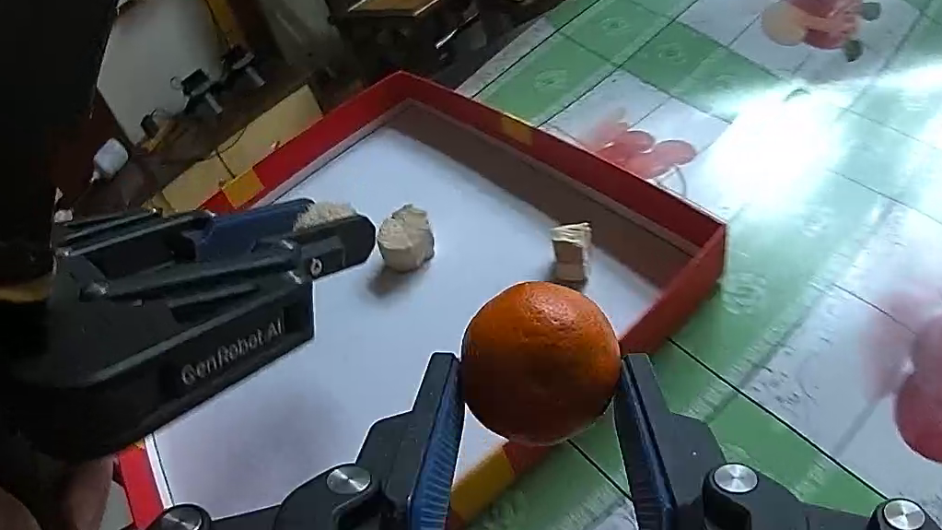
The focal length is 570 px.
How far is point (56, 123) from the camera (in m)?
0.081
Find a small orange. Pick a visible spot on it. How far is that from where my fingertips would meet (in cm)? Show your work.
Where the fingertips would meet: at (533, 385), depth ≈ 12.9 cm
Small orange: at (541, 353), depth ≈ 10.7 cm
Forward = object depth − fingertip depth = 10.7 − 12.9 = -2.2 cm
Right of the fingertips ≈ 0.1 cm
Down from the fingertips ≈ -1.3 cm
Straight-line distance = √(forward² + right² + down²) = √((-2.2)² + 0.1² + (-1.3)²) = 2.6 cm
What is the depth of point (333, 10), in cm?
156.5
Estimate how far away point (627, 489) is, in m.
0.185
